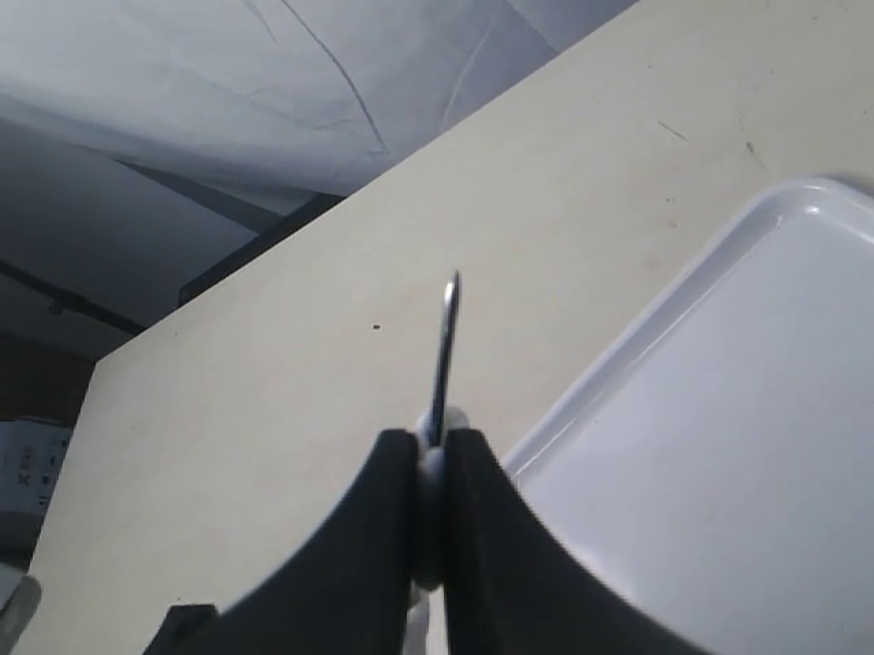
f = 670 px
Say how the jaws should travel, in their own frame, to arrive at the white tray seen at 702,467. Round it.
Right by 0.13 m, down by 0.12 m, forward by 0.18 m.
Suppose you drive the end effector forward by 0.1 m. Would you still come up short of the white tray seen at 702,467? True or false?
True.
